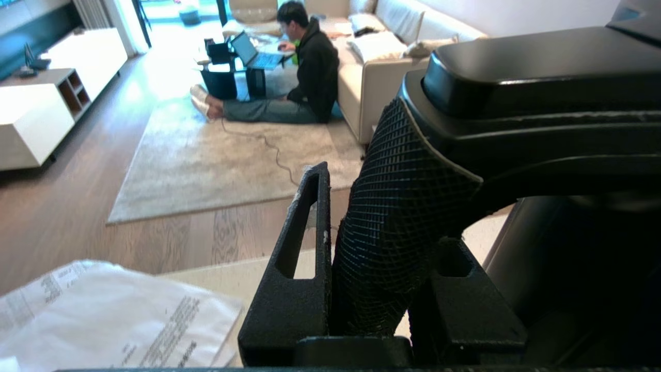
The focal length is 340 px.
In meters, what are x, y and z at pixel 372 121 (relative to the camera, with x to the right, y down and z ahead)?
(0.258, -0.419, 2.053)

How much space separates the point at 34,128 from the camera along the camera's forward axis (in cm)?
213.9

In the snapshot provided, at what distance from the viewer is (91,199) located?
2086 mm

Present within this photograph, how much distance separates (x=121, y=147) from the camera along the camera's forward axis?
2555 millimetres

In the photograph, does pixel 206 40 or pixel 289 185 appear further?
pixel 206 40

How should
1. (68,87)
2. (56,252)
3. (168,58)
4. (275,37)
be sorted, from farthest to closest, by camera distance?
(168,58), (275,37), (68,87), (56,252)

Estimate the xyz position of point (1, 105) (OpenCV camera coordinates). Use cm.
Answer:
(-211.0, -53.6, 212.3)

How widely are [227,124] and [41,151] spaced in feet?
4.08

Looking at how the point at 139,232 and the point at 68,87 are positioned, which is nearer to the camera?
the point at 139,232

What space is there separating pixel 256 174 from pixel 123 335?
1.77 meters

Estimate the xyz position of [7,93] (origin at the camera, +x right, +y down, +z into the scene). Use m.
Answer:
(-2.204, -0.652, 2.259)

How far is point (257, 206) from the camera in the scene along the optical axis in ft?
6.52

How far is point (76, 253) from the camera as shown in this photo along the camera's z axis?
1.74 m

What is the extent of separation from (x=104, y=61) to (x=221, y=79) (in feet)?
4.38

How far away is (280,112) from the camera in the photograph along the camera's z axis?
8.826ft

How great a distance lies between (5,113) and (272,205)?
1.75 metres

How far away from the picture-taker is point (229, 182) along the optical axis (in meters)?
2.17

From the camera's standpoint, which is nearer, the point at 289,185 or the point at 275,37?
the point at 289,185

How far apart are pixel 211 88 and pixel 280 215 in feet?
5.18

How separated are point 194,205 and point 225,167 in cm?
40.0

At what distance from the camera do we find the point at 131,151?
2.51 m

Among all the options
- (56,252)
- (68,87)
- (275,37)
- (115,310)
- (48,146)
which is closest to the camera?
(115,310)

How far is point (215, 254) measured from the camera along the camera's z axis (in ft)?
5.61
